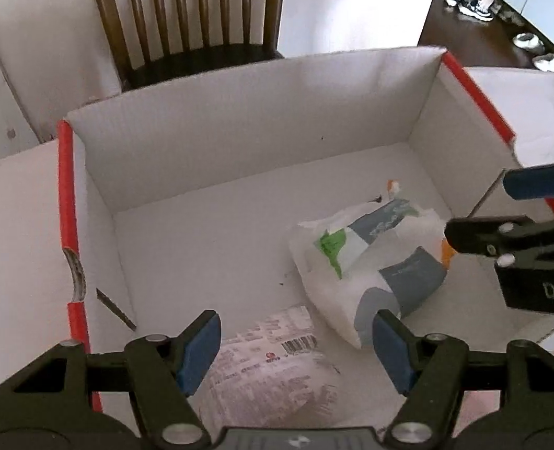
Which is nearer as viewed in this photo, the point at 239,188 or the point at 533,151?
the point at 239,188

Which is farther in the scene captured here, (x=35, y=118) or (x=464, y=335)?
(x=35, y=118)

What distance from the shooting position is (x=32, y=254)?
0.276 metres

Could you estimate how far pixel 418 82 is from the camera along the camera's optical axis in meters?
0.281

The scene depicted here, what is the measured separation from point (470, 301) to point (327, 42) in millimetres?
1058

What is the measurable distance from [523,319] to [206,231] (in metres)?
0.251

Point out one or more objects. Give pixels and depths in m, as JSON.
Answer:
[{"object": "white cardboard box", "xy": [249, 149], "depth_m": 0.289}, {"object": "barcode", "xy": [300, 344], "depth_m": 0.216}, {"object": "white plastic bag", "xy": [369, 257], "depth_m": 0.241}]

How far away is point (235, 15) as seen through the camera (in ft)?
2.908

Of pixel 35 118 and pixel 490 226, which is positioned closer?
pixel 490 226

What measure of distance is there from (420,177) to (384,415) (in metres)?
0.203

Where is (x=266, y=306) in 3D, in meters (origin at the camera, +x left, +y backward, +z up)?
(0.007, -0.266, -0.056)

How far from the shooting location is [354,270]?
0.231m

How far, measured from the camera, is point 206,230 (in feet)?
0.961

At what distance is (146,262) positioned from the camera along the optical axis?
278 millimetres

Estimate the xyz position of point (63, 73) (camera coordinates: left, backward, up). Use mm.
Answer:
(571, -873, 399)

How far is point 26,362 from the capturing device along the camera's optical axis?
0.764 feet

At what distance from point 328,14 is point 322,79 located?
0.939 m

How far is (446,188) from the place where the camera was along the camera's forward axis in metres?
0.310
